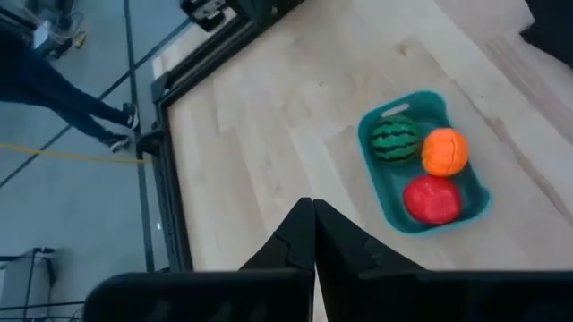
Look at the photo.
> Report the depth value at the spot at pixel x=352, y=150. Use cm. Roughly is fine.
~42 cm
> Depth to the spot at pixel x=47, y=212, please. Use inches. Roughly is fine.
~105 in
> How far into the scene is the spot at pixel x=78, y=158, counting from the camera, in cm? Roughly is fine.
~264 cm
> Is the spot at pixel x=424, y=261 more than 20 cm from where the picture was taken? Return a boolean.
true
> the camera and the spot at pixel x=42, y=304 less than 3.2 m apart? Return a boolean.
true
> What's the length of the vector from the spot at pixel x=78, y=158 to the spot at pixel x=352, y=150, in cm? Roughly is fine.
~302 cm
